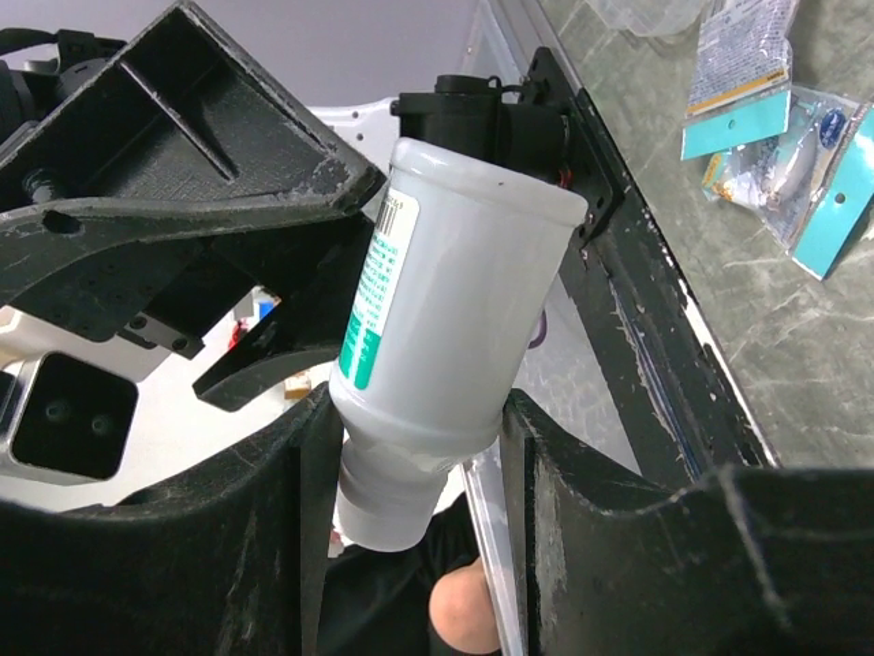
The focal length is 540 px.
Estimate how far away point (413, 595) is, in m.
0.980
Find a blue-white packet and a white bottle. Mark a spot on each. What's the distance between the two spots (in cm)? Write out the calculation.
Blue-white packet: pixel (806, 178), depth: about 25.7 cm
White bottle: pixel (471, 235), depth: about 10.4 cm
Difference in the image plane: about 17.7 cm
Depth difference = 25.7 - 10.4 = 15.3 cm
Straight-line distance = sqrt(difference in the image plane^2 + depth difference^2) = sqrt(17.7^2 + 15.3^2) = 23.4 cm
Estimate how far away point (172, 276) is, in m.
0.186
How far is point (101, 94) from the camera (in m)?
0.138
